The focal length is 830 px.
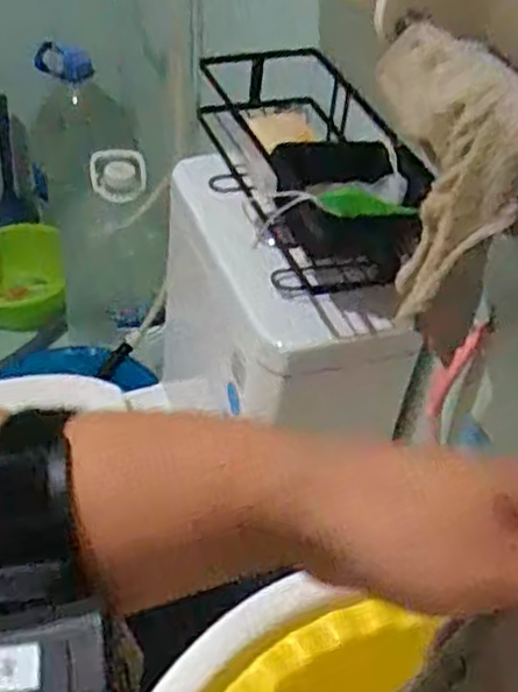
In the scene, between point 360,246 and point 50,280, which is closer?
point 360,246

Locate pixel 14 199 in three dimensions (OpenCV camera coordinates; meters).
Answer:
(-0.548, -0.328, 1.824)

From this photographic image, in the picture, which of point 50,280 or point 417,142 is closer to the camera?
point 417,142

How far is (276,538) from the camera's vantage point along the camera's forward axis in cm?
26.2

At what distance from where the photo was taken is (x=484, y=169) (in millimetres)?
550

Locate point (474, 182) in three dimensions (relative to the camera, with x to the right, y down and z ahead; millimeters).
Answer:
(142, -108, 557)

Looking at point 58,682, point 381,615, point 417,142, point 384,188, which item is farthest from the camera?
point 384,188

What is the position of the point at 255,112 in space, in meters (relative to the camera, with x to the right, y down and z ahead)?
(-0.005, -0.272, 0.964)

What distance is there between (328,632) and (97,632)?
288 millimetres

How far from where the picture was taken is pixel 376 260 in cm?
79.5

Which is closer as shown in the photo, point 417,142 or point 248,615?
point 248,615

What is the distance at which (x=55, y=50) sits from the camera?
58.98 inches

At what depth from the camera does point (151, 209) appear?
1564mm

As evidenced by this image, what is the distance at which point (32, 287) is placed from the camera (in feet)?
6.011

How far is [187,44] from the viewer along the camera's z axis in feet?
4.550

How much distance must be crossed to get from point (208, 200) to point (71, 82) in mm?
718

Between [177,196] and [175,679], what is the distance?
67.5cm

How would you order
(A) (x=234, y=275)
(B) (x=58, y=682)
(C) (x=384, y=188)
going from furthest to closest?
1. (A) (x=234, y=275)
2. (C) (x=384, y=188)
3. (B) (x=58, y=682)

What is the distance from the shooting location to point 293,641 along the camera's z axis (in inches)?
19.19

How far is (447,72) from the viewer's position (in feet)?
1.913

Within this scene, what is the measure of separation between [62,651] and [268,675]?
0.265 metres

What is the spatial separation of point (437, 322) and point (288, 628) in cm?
25.4

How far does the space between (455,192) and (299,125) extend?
1.331ft
